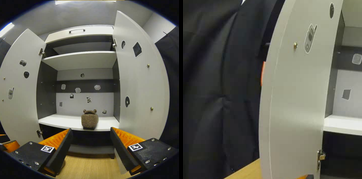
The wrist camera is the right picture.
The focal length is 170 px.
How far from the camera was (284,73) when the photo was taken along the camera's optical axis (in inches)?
7.25

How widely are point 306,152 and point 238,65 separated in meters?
0.976

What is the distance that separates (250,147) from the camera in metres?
1.192

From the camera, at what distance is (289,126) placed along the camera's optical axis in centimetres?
20.2

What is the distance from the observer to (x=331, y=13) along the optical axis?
0.331 meters

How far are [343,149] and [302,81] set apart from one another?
52.4 cm

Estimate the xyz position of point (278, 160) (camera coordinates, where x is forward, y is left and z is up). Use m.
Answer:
(0.175, 0.000, -0.090)

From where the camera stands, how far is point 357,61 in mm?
591

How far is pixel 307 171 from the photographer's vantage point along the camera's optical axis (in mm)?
269

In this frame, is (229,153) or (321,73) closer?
(321,73)

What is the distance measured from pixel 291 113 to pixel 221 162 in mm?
1093

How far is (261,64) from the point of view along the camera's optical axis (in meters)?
1.123

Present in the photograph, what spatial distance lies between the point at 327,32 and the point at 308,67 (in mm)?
130

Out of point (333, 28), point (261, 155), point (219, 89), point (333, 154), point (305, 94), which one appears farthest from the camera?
point (219, 89)

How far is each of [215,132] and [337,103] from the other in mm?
819

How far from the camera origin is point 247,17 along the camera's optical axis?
1.158m

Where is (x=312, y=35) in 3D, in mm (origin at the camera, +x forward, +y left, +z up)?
(245, -56, 96)

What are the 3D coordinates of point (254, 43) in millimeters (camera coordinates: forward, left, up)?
(1172, 151, 361)

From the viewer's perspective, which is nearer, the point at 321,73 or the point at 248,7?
the point at 321,73

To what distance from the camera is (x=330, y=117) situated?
1.679 ft

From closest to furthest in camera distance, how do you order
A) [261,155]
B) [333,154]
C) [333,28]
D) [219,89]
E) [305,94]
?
[261,155] < [305,94] < [333,28] < [333,154] < [219,89]

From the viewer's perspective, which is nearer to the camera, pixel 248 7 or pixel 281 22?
pixel 281 22

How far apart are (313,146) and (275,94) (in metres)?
0.194
